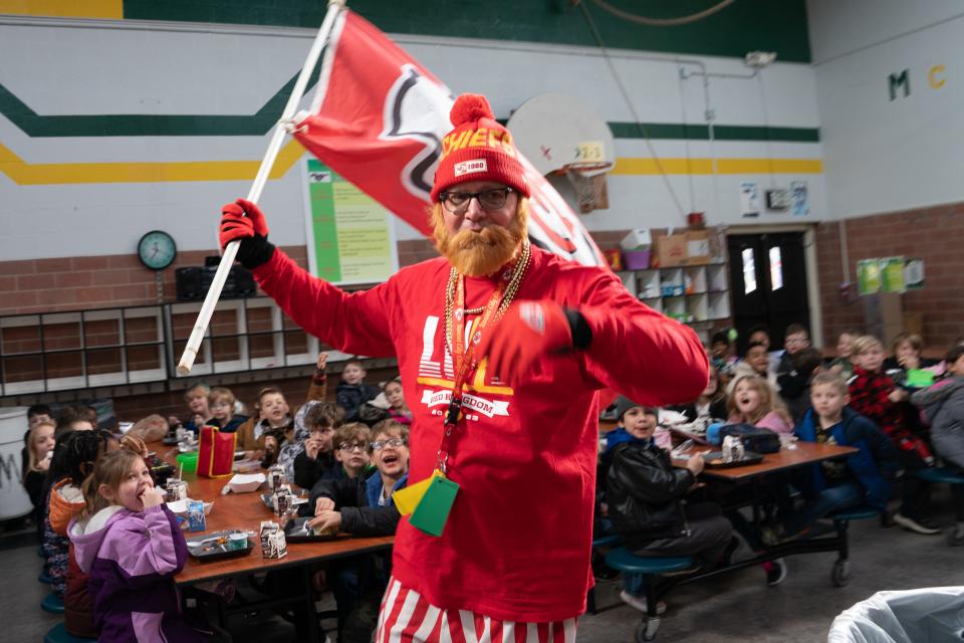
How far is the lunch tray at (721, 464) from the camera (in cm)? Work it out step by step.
Edge pixels: (705, 459), (763, 458)
Physical span ≈ 31.2 cm
Apparent span = √((763 − 705)² + (459 − 458)²) = 58 px
Focal length ≈ 790 px
Distance = focal length × physical span / apparent span = 790 × 31.2 / 58 = 425.0 cm
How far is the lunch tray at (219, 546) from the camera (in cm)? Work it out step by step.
Edge pixels: (187, 551), (252, 540)
Physical span ≈ 25.7 cm
Apparent span = √((252 − 187)² + (551 − 540)²) = 66 px
Distance = focal length × physical span / apparent span = 790 × 25.7 / 66 = 307.6 cm
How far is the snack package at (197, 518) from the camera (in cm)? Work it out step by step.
Edge pixels: (196, 500), (197, 531)
Physical span ≈ 14.1 cm
Apparent span = √((197 − 196)² + (531 − 500)²) = 31 px
Distance = focal length × physical span / apparent span = 790 × 14.1 / 31 = 359.3 cm
